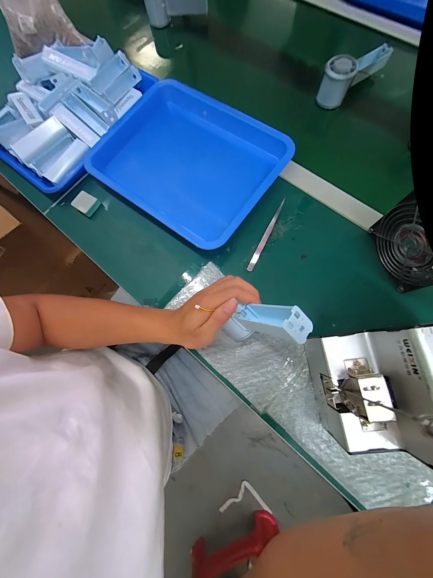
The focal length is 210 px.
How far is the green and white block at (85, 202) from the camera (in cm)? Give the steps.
Edges: (76, 196), (96, 211)
Real span ≈ 4.9 cm
Apparent span = √((96 - 76)² + (211 - 196)²) = 25 px
Depth = focal length · real span / apparent span = 210 · 4.9 / 25 = 41.2 cm
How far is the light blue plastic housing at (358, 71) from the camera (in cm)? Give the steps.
Edges: (318, 105), (386, 43)
Real span ≈ 18.2 cm
Apparent span = √((386 - 318)² + (105 - 43)²) = 92 px
Depth = focal length · real span / apparent span = 210 · 18.2 / 92 = 41.5 cm
